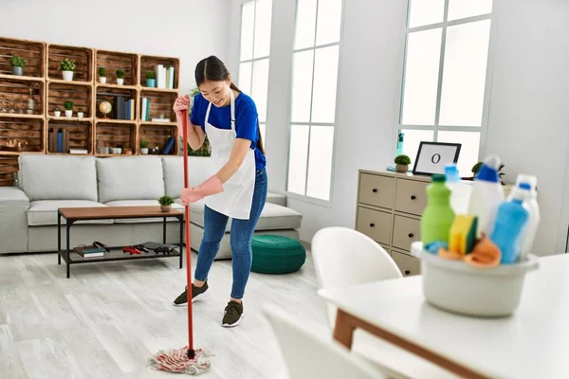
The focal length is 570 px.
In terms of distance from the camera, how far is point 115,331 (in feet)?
9.96

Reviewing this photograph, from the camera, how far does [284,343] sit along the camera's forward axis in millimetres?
1104

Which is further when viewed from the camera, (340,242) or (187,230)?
(187,230)

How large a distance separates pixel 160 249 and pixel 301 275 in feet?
3.62

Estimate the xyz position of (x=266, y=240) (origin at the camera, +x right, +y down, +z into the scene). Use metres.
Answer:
(-0.14, 0.40, 4.52)

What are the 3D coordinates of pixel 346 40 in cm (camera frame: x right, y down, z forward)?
(54, -131, 498)

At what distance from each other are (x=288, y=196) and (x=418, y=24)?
2284 mm

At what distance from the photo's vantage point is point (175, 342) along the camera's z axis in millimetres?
2908

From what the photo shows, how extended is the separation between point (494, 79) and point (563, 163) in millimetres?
751

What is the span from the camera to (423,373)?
1404 millimetres

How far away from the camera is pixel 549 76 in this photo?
3.39m

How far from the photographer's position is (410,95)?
14.5ft

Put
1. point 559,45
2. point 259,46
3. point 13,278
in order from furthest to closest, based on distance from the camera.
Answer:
point 259,46, point 13,278, point 559,45

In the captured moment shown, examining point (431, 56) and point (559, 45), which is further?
point (431, 56)

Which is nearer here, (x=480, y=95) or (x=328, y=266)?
(x=328, y=266)

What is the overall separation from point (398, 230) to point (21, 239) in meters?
2.97

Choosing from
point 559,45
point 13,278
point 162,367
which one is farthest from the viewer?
point 13,278

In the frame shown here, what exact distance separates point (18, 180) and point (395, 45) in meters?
3.54

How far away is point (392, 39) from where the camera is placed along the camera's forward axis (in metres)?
4.52

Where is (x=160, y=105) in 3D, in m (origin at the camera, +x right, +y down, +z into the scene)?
(-1.49, -1.01, 6.86)

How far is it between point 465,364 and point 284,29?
17.5 feet

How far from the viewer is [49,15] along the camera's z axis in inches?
237

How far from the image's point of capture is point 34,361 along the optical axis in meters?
2.60
